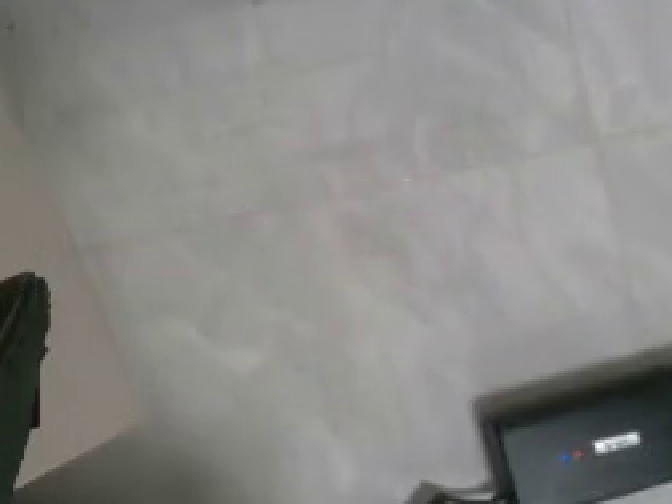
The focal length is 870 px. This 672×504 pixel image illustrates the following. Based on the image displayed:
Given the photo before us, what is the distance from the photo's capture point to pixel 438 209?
82.8 centimetres

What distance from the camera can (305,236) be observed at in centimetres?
81.0

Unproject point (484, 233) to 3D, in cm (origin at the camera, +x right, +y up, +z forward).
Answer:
(13.9, 1.6, 83.3)

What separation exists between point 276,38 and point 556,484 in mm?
477

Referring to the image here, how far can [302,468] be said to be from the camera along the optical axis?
807 mm

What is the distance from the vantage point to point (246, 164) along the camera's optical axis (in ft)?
2.645

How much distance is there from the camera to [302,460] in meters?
0.807

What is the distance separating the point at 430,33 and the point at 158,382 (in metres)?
0.409

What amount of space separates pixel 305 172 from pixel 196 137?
0.104 meters

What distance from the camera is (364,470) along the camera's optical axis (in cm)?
81.5

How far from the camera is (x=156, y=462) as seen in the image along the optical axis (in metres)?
0.788

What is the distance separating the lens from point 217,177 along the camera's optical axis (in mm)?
802

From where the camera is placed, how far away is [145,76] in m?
0.798

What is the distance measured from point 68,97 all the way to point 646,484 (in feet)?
2.052

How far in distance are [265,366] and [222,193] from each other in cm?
16.3

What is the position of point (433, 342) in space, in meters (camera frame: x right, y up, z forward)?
(0.091, -0.086, 0.823)

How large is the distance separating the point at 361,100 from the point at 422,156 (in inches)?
3.02

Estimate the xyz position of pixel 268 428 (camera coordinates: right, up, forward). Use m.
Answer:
(-0.064, -0.164, 0.802)
